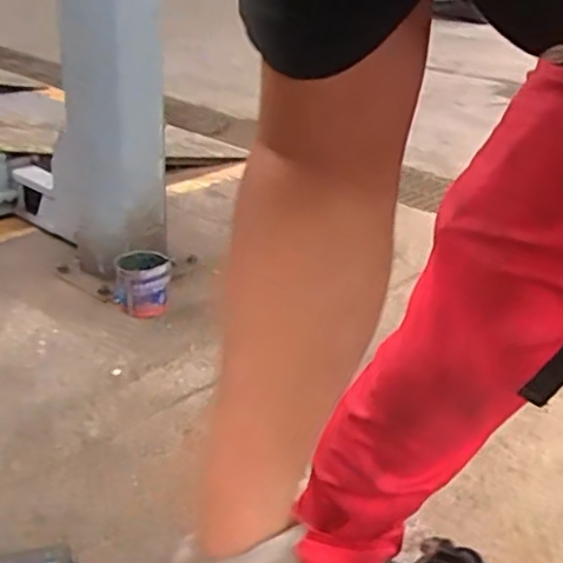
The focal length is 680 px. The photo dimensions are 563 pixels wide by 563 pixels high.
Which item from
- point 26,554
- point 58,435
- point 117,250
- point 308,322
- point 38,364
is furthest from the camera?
point 117,250

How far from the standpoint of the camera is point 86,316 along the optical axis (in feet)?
5.052

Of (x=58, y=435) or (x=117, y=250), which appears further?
(x=117, y=250)

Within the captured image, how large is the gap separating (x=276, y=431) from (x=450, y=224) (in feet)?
0.915

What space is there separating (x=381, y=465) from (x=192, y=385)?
785 mm

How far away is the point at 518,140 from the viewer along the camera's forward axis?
0.540m

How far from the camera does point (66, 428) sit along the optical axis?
1.224 m

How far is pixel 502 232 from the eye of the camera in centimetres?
53.2

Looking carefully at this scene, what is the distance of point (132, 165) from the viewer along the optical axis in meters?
1.598

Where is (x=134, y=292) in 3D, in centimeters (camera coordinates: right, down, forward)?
(-32.2, 2.7, 149.9)

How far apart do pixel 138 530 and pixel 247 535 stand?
799 mm

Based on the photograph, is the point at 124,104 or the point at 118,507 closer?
the point at 118,507

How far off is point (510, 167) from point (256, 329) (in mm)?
277

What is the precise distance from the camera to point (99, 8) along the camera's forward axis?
139.4 centimetres

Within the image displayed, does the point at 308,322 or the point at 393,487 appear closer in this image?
the point at 308,322

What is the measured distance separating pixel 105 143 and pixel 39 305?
1.314 feet

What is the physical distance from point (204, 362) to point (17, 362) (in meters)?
0.374

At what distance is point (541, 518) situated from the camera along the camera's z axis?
110.1 centimetres

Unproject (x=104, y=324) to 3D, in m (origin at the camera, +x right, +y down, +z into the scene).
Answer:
(-0.396, 0.099, 1.519)

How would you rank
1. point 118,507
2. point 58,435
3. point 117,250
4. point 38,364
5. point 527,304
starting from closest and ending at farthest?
point 527,304, point 118,507, point 58,435, point 38,364, point 117,250

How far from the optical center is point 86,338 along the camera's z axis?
1.467 meters

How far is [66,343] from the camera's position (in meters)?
1.447

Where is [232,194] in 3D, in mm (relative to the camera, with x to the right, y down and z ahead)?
(-157, -273, 2218)
